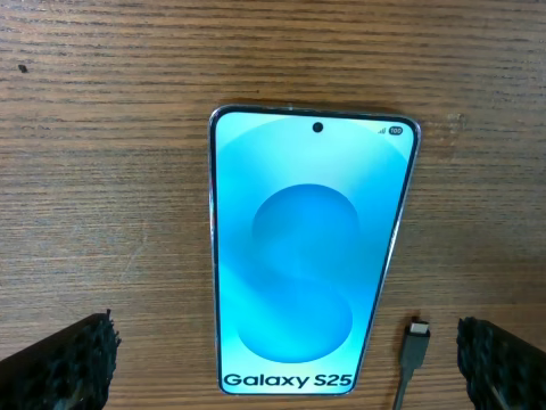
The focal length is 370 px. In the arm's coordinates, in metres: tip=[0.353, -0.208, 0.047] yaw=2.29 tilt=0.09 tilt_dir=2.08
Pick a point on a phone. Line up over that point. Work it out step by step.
Phone: pixel (299, 228)
Going straight down, the gripper lands at: (280, 235)
Offset right in the picture ≈ 0.008 m
Offset up in the picture ≈ 0.003 m
Picture right, in the arm's axes = (cos(yaw), sin(yaw)) = (cos(2.29), sin(2.29)) = (-0.659, 0.752)
Picture up, in the arm's axes = (-sin(yaw), cos(yaw)) = (-0.752, -0.659)
Move = offset right · picture right + offset up · picture up = 0.008 · (-0.659, 0.752) + 0.003 · (-0.752, -0.659) = (-0.008, 0.004) m
New position = tip + move = (0.353, -0.208) + (-0.008, 0.004) = (0.345, -0.204) m
Distance to move = √((-0.008)² + 0.004²) = 0.009 m
Lined up before moving (within 0.02 m)? 0.009 < 0.02, so yes
